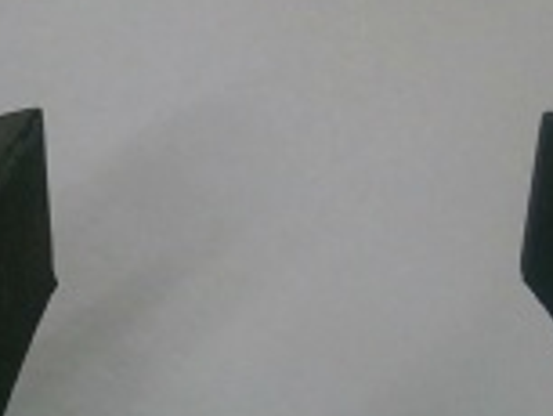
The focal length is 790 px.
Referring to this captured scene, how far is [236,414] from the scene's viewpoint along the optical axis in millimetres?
152

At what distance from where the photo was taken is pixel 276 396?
0.157 m

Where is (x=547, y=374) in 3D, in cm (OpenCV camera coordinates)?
(6.1, 3.8, 18.7)

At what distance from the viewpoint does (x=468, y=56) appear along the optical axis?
22.2cm

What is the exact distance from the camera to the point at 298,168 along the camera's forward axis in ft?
0.597

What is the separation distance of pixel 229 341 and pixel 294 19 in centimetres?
8.8

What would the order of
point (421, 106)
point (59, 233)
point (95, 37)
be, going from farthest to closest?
point (421, 106) > point (95, 37) > point (59, 233)

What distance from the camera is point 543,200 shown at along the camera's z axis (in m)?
0.109

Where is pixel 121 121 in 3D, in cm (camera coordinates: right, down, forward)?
(-3.4, -1.9, 16.8)

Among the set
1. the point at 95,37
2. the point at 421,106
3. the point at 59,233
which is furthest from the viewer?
the point at 421,106

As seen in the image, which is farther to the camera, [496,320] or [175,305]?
[496,320]

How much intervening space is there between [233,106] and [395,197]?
0.146 feet

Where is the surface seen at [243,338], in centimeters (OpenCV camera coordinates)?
(-0.7, 2.6, 15.9)

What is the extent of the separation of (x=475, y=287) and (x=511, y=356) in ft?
0.056

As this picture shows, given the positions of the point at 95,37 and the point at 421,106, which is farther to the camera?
the point at 421,106

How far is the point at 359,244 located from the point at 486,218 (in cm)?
3.8

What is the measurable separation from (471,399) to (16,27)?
12.8 centimetres

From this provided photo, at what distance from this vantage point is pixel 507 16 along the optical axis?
9.29 inches

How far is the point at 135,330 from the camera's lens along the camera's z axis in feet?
0.493

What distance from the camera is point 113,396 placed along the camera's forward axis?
0.471 ft

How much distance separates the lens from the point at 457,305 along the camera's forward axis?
184 mm

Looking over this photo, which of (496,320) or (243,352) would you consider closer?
(243,352)

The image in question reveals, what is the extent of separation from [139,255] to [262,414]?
0.128ft
